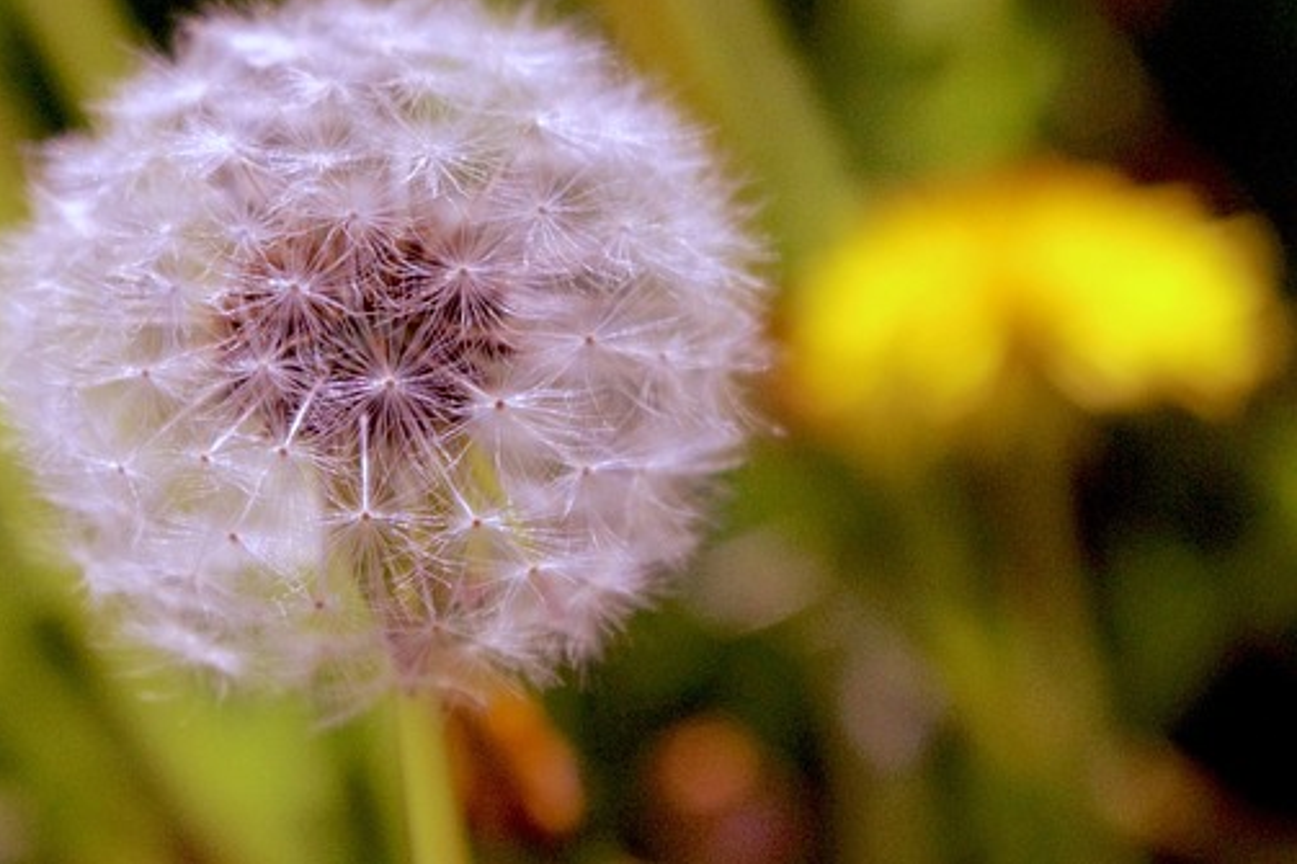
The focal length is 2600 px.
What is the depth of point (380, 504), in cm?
13.8
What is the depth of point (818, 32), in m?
0.281
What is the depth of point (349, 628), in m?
0.139
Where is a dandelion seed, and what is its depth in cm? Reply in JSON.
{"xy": [380, 346], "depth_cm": 14.0}
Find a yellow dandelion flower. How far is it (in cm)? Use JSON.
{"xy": [1027, 310], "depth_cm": 20.4}
